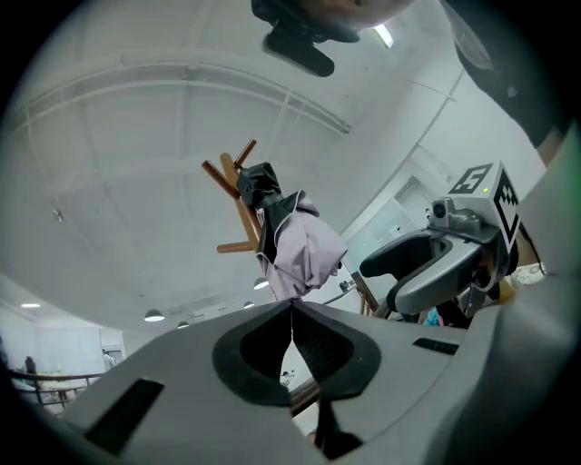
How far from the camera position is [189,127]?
1.301 metres

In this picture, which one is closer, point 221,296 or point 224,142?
point 224,142

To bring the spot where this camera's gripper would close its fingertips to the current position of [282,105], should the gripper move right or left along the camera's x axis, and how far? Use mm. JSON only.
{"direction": "left", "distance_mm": 123}

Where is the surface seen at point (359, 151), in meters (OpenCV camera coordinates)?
(1.381, -1.674, 2.378)

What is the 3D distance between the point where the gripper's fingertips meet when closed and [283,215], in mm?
88

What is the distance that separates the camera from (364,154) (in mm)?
2328

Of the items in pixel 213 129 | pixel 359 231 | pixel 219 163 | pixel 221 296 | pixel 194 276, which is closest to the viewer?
pixel 213 129

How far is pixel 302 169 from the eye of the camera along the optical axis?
2.871 meters

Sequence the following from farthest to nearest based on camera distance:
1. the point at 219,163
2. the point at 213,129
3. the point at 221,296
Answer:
the point at 221,296
the point at 219,163
the point at 213,129

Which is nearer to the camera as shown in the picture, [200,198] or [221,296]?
[200,198]

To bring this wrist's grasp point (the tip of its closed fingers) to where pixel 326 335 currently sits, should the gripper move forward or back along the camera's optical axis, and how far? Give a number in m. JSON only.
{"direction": "back", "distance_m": 0.043}

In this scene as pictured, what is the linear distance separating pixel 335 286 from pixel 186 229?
13.085 feet

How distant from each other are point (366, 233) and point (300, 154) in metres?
3.471

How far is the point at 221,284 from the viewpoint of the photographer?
4.924m

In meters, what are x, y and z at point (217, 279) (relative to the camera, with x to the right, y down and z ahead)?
(-2.685, 1.679, 4.516)

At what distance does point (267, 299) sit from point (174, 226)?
4.319m

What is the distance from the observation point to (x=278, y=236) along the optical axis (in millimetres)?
146

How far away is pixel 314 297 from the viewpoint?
13.364ft

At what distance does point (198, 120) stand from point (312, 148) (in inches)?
82.68

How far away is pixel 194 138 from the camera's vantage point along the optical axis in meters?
1.452

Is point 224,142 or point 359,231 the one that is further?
point 359,231

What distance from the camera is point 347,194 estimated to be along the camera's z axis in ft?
9.156

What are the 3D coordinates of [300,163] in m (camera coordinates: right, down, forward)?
(0.209, -1.493, 2.711)

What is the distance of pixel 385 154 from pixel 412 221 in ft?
8.645

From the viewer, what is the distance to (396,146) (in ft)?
6.222

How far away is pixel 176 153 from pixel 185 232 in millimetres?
1727

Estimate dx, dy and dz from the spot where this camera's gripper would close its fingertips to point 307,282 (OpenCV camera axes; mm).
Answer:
(9, -2, 27)
